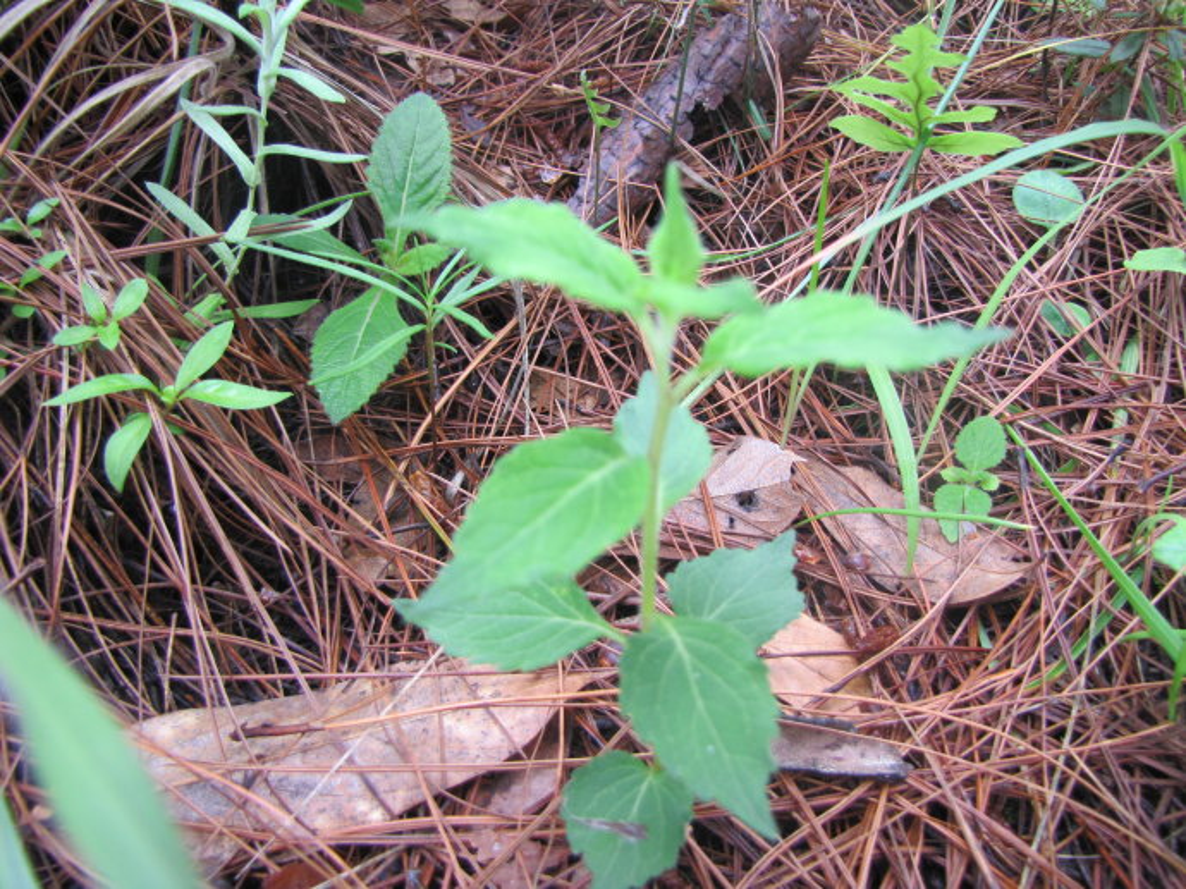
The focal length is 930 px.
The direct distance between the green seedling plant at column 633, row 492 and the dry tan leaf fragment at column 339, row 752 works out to 5.0 in.
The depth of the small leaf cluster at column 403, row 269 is 11.9 in.
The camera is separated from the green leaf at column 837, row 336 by 6.5 in.
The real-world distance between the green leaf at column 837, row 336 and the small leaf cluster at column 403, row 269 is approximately 6.9 in.
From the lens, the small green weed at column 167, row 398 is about 10.6 in away.
